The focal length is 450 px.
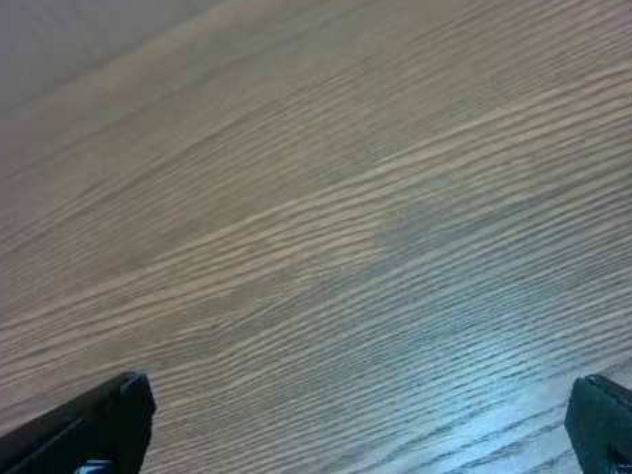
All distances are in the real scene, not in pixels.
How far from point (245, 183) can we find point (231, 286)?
87 millimetres

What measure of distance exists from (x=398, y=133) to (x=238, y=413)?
0.641ft

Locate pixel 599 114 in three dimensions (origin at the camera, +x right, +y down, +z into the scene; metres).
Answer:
(0.160, -0.069, 0.236)

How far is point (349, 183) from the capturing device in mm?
289

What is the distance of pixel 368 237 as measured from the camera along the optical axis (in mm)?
258

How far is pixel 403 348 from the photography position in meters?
0.212

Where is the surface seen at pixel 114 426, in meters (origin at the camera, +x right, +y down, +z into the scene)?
(-0.036, 0.034, 0.085)

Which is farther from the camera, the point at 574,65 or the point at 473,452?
the point at 574,65

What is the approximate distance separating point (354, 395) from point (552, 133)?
0.593 feet

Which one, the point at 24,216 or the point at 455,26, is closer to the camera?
the point at 455,26

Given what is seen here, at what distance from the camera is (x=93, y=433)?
7.9cm

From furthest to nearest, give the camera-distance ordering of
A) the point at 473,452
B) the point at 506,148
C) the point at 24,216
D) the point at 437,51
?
1. the point at 24,216
2. the point at 437,51
3. the point at 506,148
4. the point at 473,452

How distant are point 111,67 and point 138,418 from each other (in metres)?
0.581

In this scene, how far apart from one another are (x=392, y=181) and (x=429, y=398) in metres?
0.132

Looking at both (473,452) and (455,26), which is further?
(455,26)

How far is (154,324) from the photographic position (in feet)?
0.957

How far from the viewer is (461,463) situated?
175mm

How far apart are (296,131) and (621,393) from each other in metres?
0.297

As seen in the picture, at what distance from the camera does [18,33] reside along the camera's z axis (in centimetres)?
56.4

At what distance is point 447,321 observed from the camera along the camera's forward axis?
0.688 feet

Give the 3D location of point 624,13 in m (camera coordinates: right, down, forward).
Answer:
(0.201, -0.146, 0.270)

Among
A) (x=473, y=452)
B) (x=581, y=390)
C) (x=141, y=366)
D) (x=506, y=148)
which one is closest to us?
(x=581, y=390)

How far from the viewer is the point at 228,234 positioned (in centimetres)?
31.0
